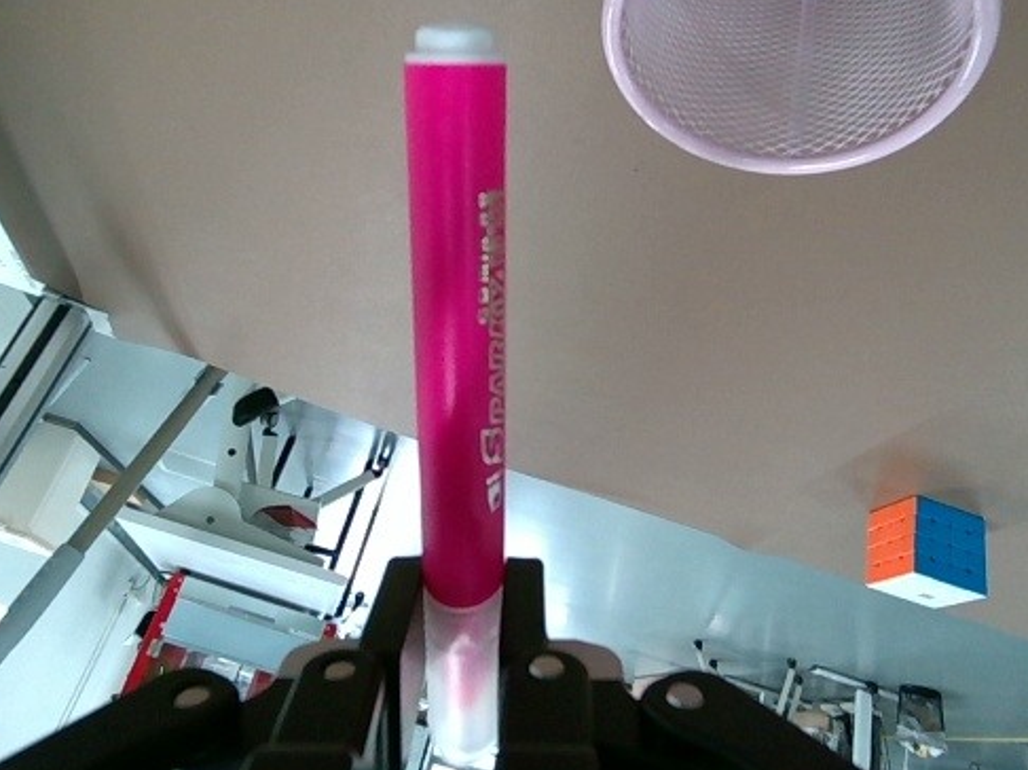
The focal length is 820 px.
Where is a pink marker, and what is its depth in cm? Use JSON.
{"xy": [453, 68], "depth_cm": 11.1}
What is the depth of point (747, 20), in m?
0.253
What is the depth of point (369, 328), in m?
0.596
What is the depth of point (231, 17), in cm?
36.5
